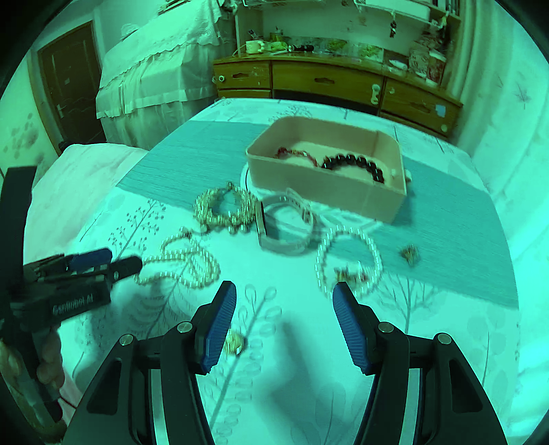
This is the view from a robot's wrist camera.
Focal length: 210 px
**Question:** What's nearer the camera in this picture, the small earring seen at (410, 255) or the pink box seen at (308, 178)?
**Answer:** The small earring.

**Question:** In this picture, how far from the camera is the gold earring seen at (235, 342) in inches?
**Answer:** About 5.9 inches.

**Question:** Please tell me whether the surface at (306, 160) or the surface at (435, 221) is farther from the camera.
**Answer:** The surface at (306, 160).

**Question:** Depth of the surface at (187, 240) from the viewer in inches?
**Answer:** About 8.2 inches.

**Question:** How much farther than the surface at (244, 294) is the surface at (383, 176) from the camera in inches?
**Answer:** About 3.3 inches.

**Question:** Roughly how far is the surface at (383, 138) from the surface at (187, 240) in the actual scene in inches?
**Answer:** About 11.3 inches.

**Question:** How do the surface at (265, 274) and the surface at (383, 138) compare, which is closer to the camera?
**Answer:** The surface at (265, 274).

